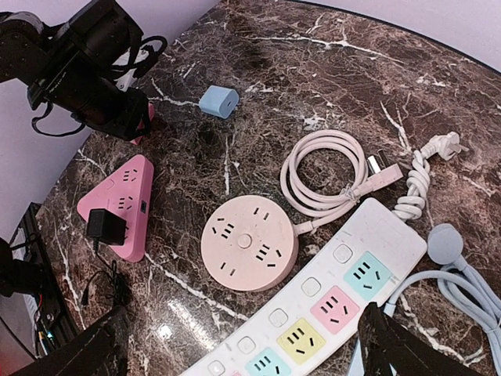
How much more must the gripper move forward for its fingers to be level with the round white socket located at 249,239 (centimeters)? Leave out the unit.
15.6
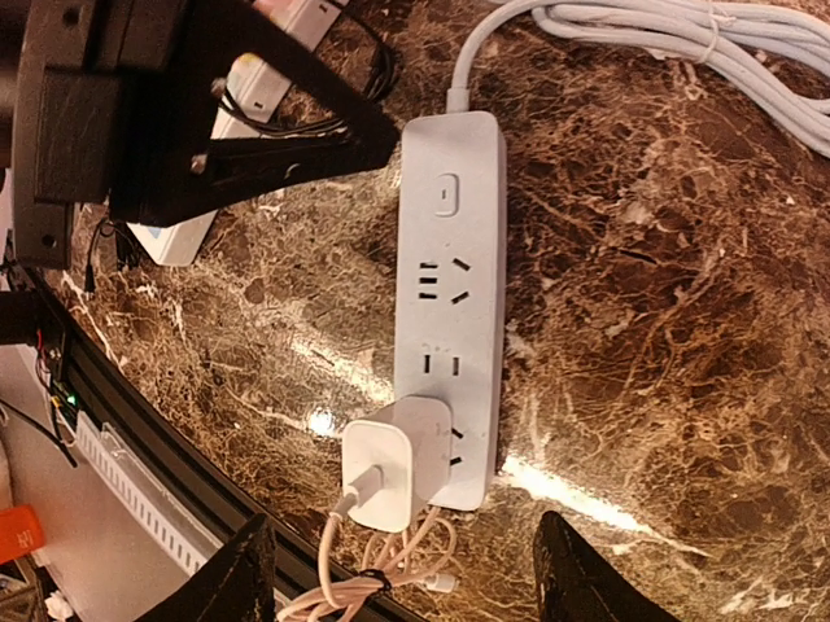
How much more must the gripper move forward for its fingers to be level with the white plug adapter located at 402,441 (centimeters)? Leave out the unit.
4.9
